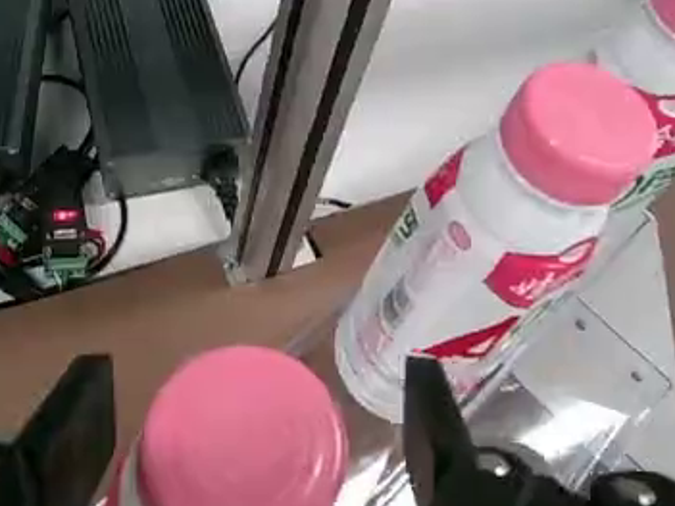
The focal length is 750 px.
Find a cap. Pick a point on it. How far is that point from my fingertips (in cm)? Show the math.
Where the fingertips would meet: at (262, 385), depth ≈ 15.6 cm
Cap: at (245, 441), depth ≈ 13.8 cm
Forward = object depth - fingertip depth = 13.8 - 15.6 = -1.8 cm
Right of the fingertips ≈ -0.2 cm
Down from the fingertips ≈ 0.5 cm
Total distance = sqrt(forward^2 + right^2 + down^2) = sqrt((-1.8)^2 + (-0.2)^2 + 0.5^2) = 1.9 cm
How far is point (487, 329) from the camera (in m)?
0.26
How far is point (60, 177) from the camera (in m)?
0.59
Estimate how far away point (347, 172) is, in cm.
66.4
